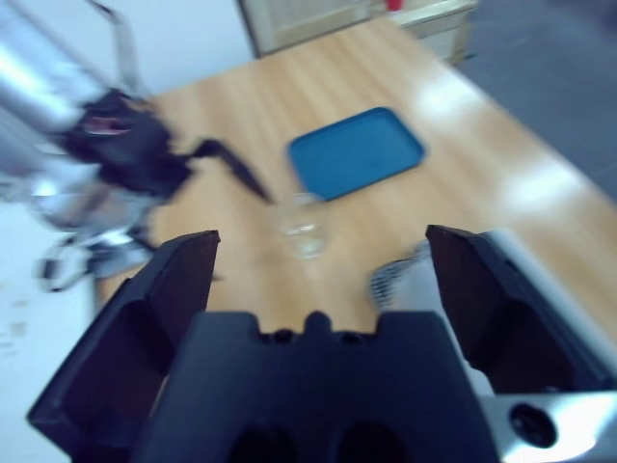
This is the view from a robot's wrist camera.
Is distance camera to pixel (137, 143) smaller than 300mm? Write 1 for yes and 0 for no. 1
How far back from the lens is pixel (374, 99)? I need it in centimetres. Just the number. 62.1
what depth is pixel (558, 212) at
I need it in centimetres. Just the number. 43.8
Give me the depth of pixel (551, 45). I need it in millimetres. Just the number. 1855
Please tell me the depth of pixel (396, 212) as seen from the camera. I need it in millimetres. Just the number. 477
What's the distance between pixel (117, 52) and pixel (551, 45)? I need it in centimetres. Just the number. 253.1
